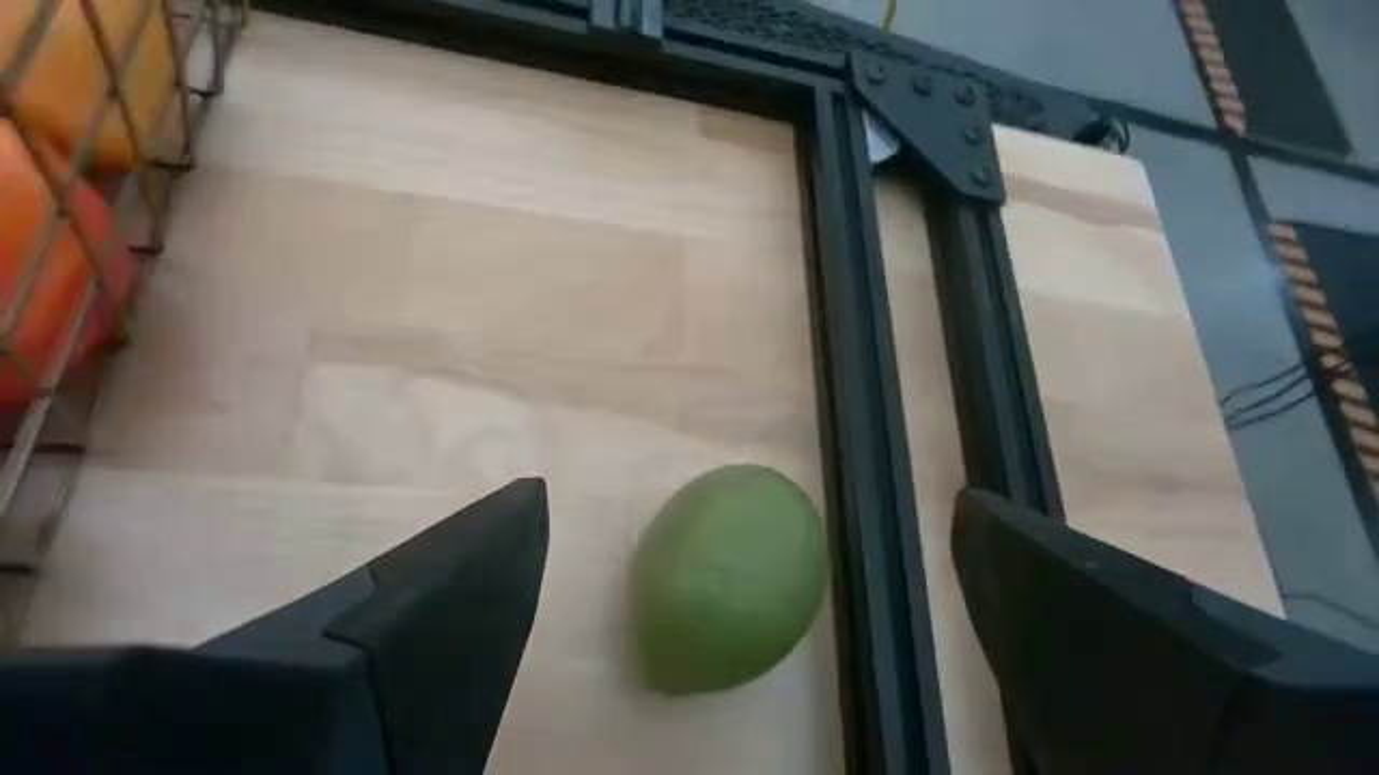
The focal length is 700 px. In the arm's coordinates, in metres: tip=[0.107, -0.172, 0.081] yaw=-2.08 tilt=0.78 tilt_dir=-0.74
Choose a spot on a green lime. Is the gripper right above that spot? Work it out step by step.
Green lime: pixel (729, 575)
Where the gripper would land: (680, 565)
Error right in the picture: about 0.011 m
Error up in the picture: about -0.002 m
Picture right, in the arm's axes = (cos(yaw), sin(yaw)) = (cos(-2.08), sin(-2.08)) = (-0.487, -0.873)
Picture up, in the arm's axes = (-sin(yaw), cos(yaw)) = (0.873, -0.487)
Move = error right * picture right + error up * picture up = 0.011 * (-0.487, -0.873) + (-0.002) * (0.873, -0.487) = (-0.007, -0.009) m
New position = tip + move = (0.107, -0.172) + (-0.007, -0.009) = (0.100, -0.181) m
Distance to move = sqrt((-0.007)^2 + (-0.009)^2) = 0.011 m
Lined up (within 0.02 m)? 0.011 < 0.02, so yes
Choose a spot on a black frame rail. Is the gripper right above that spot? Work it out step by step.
Black frame rail: pixel (865, 431)
Where the gripper would land: (680, 565)
Error right in the picture: about 0.062 m
Error up in the picture: about 0.046 m
Picture right, in the arm's axes = (cos(yaw), sin(yaw)) = (cos(-2.08), sin(-2.08)) = (-0.487, -0.873)
Picture up, in the arm's axes = (-sin(yaw), cos(yaw)) = (0.873, -0.487)
Move = error right * picture right + error up * picture up = 0.062 * (-0.487, -0.873) + 0.046 * (0.873, -0.487) = (0.010, -0.077) m
New position = tip + move = (0.107, -0.172) + (0.010, -0.077) = (0.117, -0.249) m
Distance to move = sqrt(0.010^2 + (-0.077)^2) = 0.078 m
Lined up (within 0.02 m)? 0.078 >= 0.02, so no
